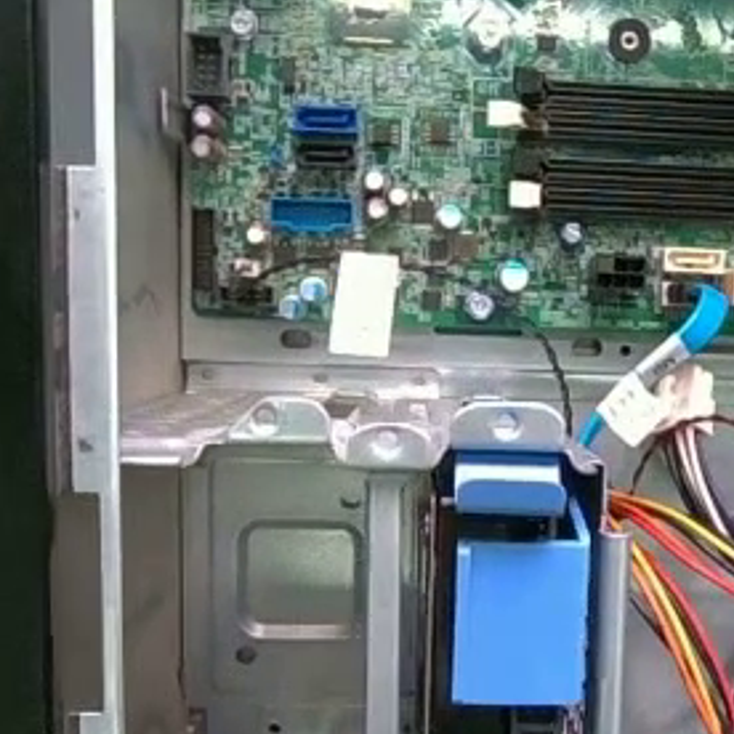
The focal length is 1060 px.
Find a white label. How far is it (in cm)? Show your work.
Pixel: (365, 291)
Edge pixels: (357, 354), (370, 254)
Apparent size = sqrt((370 - 357)**2 + (354 - 254)**2) = 101 px
True size ~ 2.3 cm
Distance from the camera = focal length * true size / apparent size = 1060 * 2.3 / 101 = 24.1 cm
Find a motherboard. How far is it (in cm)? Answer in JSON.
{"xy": [554, 57], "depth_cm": 29.0}
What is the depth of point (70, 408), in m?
0.145
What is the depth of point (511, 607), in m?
0.164
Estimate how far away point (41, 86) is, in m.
0.135
